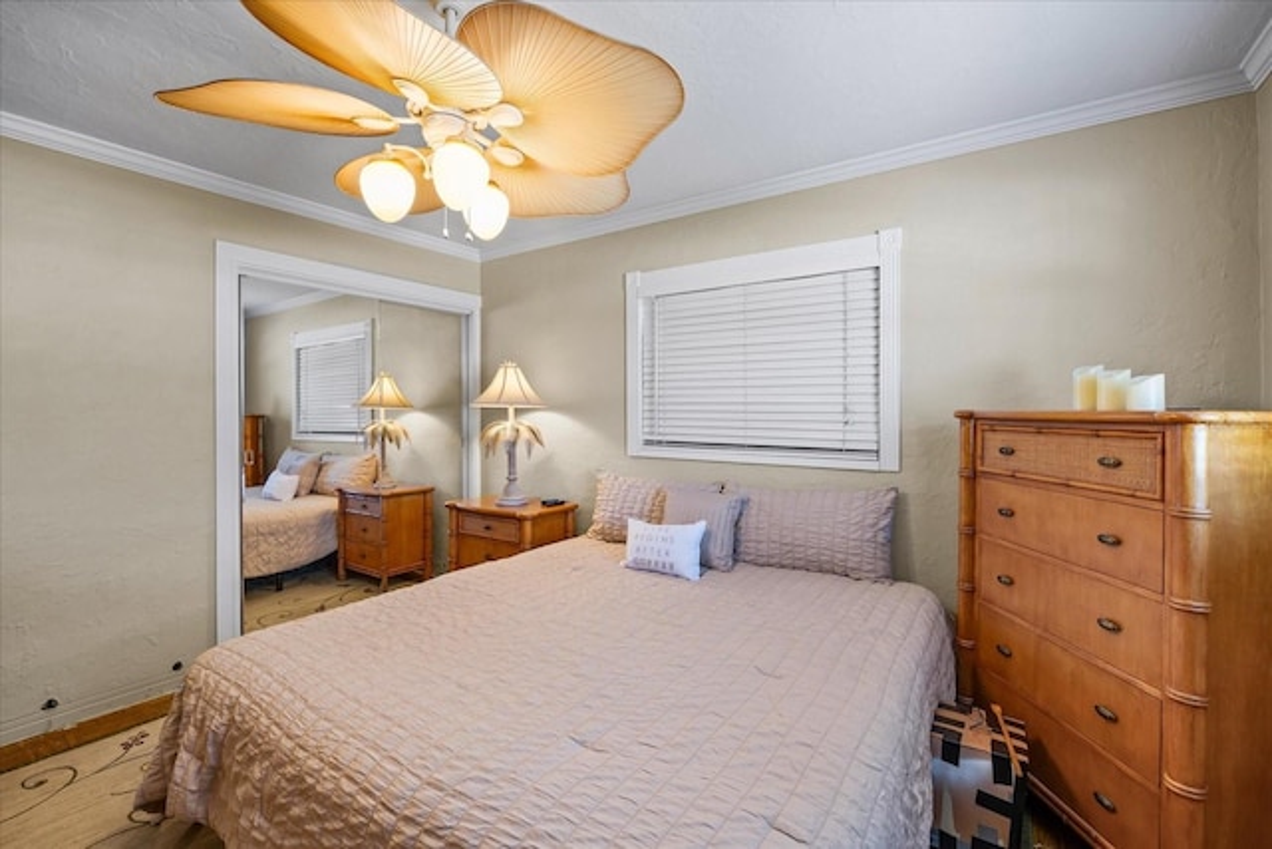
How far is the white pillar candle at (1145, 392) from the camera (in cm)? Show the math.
Opposite edges: (1125, 392), (1165, 392)
True size ≈ 10.9 cm
Apparent size = 1165 - 1125 = 40 px
Focal length ≈ 550 px
Depth = focal length · true size / apparent size = 550 · 10.9 / 40 = 149.9 cm
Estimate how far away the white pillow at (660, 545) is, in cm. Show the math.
Opposite edges: (625, 549), (701, 549)
True size ≈ 32.2 cm
Apparent size = 701 - 625 = 76 px
Depth = focal length · true size / apparent size = 550 · 32.2 / 76 = 233.0 cm
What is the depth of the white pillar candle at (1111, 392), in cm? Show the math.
Opposite edges: (1113, 369), (1113, 411)
True size ≈ 12.1 cm
Apparent size = 411 - 369 = 42 px
Depth = focal length · true size / apparent size = 550 · 12.1 / 42 = 158.5 cm
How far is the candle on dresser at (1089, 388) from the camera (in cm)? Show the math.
Opposite edges: (1087, 366), (1087, 411)
True size ≈ 13.9 cm
Apparent size = 411 - 366 = 45 px
Depth = focal length · true size / apparent size = 550 · 13.9 / 45 = 169.9 cm
